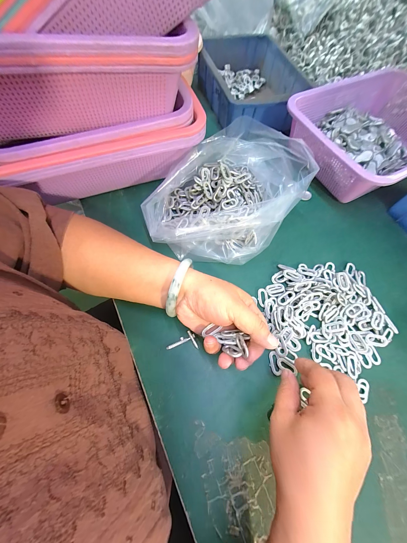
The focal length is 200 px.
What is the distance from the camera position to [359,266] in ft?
1.031

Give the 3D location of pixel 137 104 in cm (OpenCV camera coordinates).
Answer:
(-7.8, -19.8, 24.0)

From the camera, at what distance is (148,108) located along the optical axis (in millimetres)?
250

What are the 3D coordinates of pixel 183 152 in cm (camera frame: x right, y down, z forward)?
(-3.1, -18.1, 30.9)

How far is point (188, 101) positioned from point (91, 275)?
254 mm

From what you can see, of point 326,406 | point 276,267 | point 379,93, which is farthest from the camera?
point 379,93

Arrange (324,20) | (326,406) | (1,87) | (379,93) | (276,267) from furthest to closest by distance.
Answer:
(324,20)
(379,93)
(276,267)
(1,87)
(326,406)

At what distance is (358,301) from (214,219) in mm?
233

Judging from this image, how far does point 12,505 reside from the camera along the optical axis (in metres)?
0.106

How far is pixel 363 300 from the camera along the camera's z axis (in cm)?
28.4

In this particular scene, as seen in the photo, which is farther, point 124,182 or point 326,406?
point 124,182

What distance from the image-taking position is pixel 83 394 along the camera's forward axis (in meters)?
0.164

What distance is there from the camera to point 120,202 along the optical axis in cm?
33.9

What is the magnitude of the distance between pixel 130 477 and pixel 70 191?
345 mm

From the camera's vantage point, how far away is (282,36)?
0.591m

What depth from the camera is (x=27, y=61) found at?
16.5 cm

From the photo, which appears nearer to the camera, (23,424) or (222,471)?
(23,424)

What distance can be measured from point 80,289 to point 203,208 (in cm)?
20.0

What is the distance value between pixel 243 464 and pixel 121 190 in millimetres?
406

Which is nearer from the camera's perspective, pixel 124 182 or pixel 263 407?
pixel 263 407

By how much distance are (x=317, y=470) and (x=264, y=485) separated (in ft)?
0.341

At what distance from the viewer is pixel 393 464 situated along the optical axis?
0.216 meters

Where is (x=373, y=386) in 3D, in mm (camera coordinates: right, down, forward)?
(207, 140, 247)
